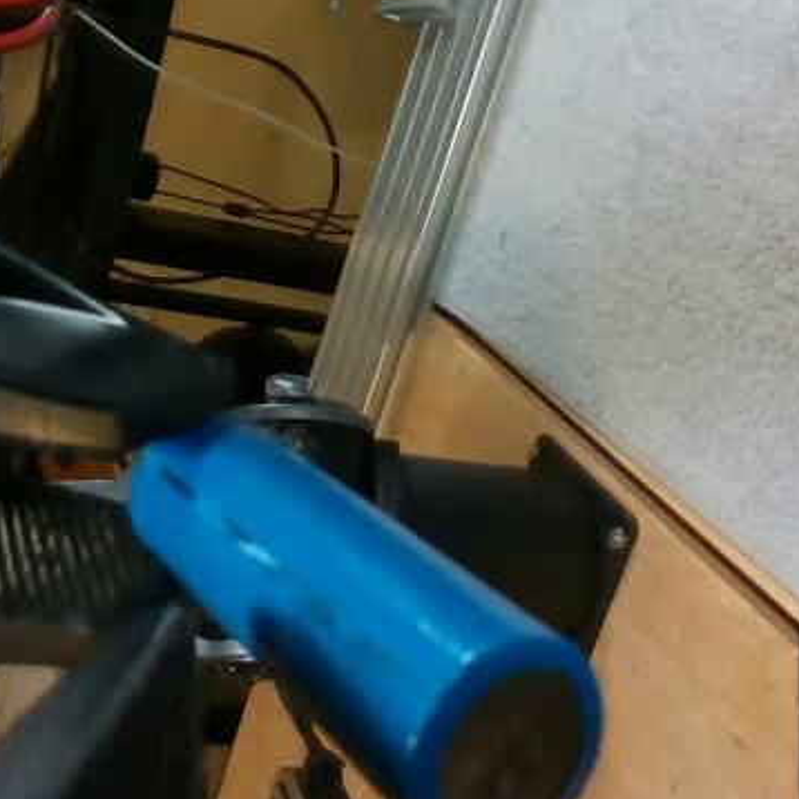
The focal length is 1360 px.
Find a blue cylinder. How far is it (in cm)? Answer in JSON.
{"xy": [454, 697], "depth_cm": 10.0}
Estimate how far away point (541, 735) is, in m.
0.11
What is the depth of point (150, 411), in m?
0.14
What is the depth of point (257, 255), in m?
1.68
